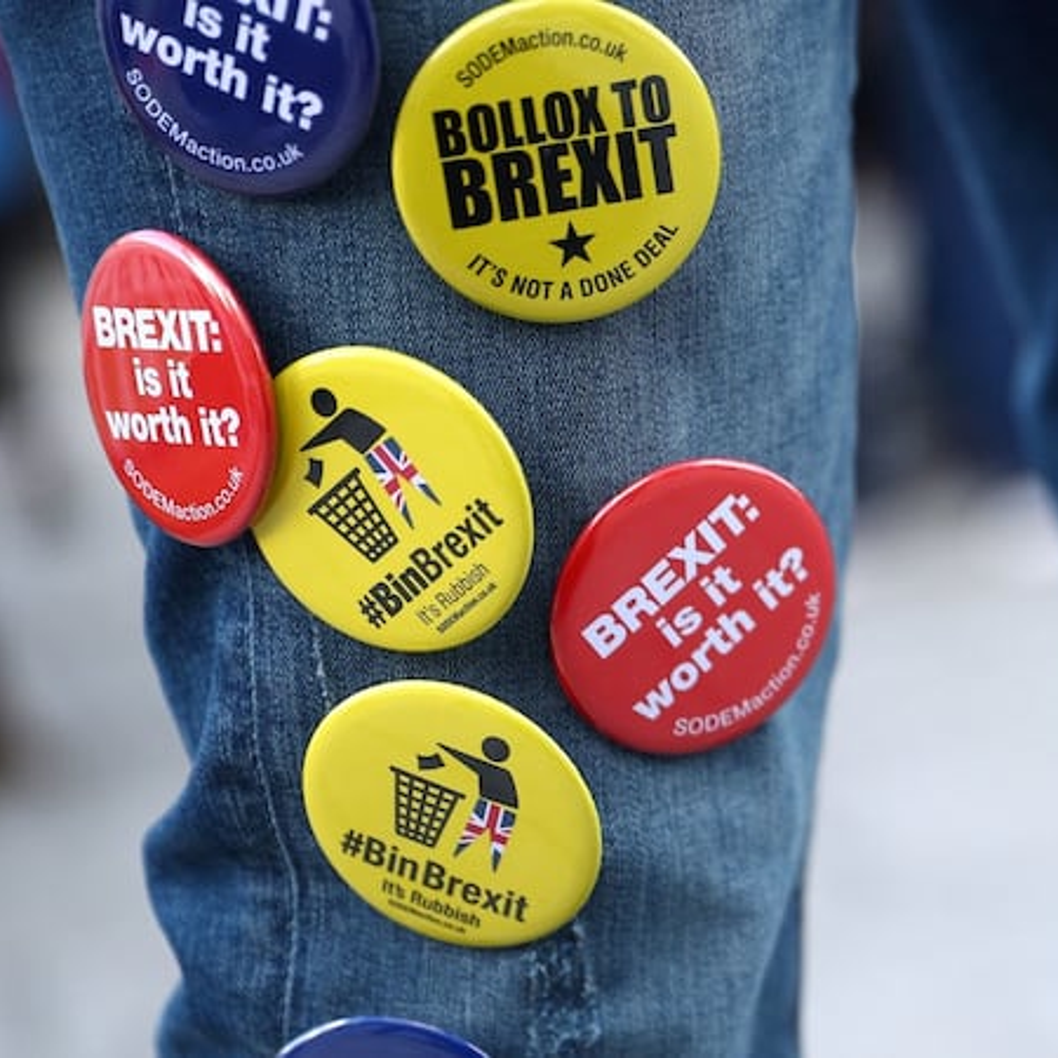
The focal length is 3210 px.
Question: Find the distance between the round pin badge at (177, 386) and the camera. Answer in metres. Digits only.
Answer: 0.574

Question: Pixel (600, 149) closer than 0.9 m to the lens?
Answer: yes

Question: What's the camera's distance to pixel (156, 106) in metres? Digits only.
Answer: 0.554

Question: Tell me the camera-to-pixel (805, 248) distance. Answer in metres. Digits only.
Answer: 0.602

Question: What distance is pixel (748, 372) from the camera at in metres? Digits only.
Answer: 0.594

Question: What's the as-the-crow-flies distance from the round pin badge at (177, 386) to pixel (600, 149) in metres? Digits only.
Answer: 0.087

